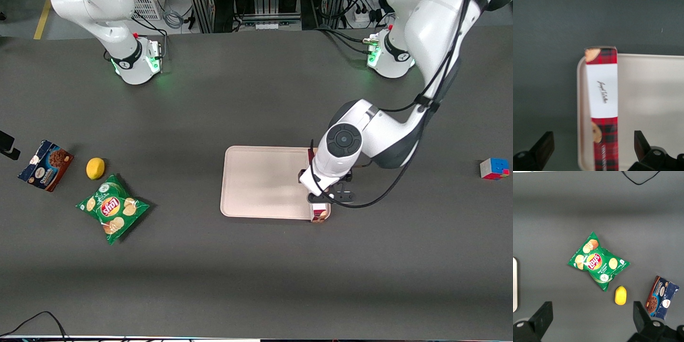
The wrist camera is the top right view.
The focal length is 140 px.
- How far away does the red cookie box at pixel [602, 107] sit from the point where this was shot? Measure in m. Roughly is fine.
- 0.17 metres.
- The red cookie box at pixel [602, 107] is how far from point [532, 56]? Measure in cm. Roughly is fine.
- 15 centimetres.
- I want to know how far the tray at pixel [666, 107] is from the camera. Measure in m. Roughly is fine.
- 0.25 metres.
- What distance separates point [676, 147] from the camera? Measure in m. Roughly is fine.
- 0.26 metres.
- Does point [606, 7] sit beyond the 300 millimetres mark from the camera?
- No.
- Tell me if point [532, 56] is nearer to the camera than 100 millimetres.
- No.
